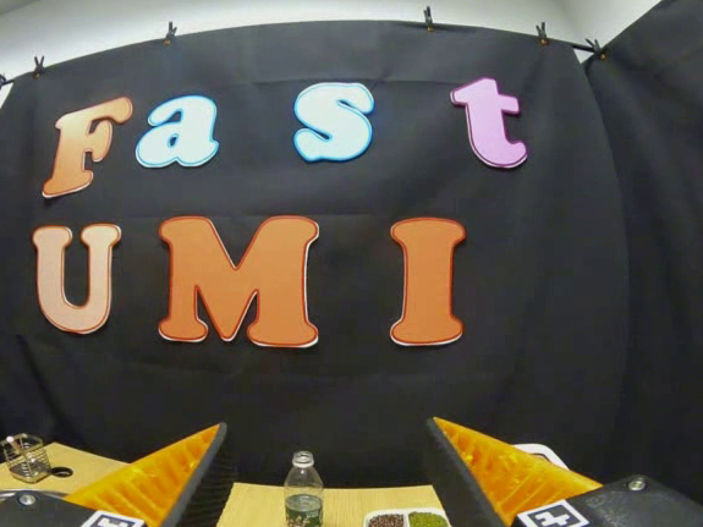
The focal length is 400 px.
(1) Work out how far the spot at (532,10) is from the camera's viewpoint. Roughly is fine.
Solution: Roughly 106 centimetres from the viewpoint.
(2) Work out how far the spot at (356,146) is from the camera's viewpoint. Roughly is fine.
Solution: Roughly 83 centimetres from the viewpoint.
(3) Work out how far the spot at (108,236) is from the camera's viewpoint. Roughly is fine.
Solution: Roughly 77 centimetres from the viewpoint.
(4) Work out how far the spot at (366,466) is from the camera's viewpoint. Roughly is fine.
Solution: Roughly 75 centimetres from the viewpoint.
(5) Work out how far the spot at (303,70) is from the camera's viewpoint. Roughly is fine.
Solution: Roughly 85 centimetres from the viewpoint.
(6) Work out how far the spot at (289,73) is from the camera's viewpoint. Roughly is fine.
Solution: Roughly 84 centimetres from the viewpoint.
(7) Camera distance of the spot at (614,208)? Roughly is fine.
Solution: Looks like 84 centimetres.
